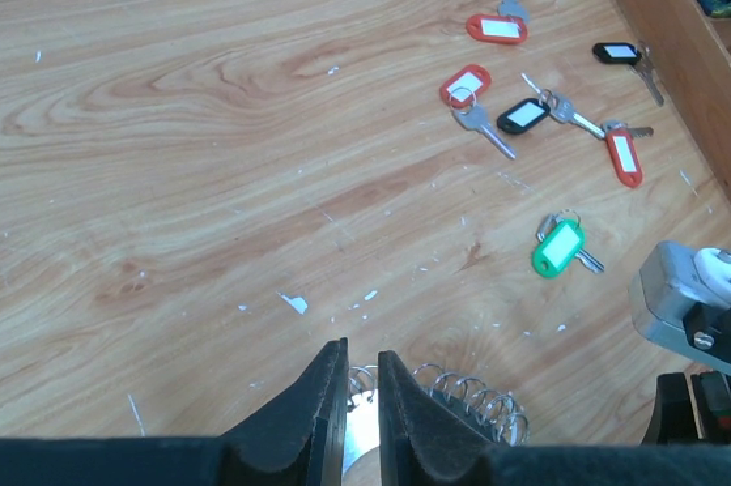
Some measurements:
Operator: which direction does the black-tagged key near column 608, row 51 have to move sideways to be centered in the pic?
Robot: Left.
Operator: Hey, how would you shift the green-tagged key near column 561, row 244 so it ends up where the black-tagged key near column 608, row 51 is? Use the camera's left/right, up/down and forward/back.
Robot: Right by 72 mm, up by 166 mm, forward by 82 mm.
Operator: Please say whether the green-tagged key near column 561, row 244 is narrow enough for gripper fingers that open to 50 mm. (yes/no)
Robot: Yes.
